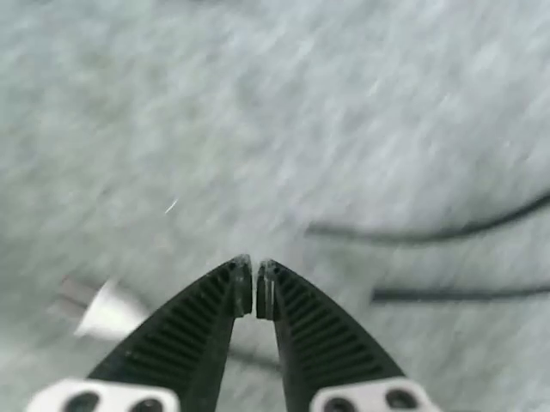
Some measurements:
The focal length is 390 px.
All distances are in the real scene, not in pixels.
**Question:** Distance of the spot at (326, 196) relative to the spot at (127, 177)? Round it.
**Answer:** 3 inches

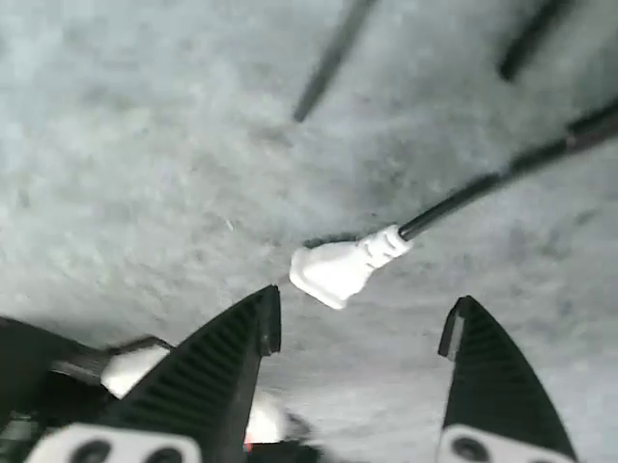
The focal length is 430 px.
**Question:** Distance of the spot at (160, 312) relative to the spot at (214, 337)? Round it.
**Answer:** 5 inches

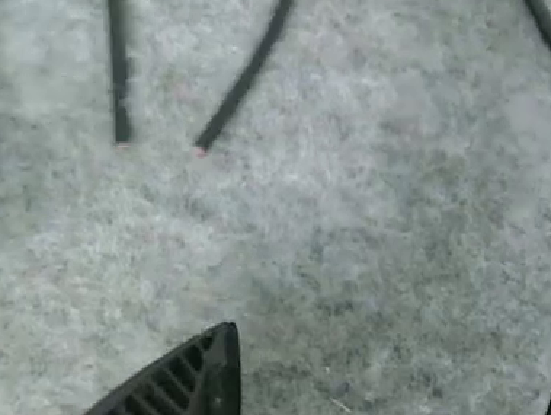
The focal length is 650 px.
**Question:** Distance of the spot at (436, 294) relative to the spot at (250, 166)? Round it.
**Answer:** 2 inches

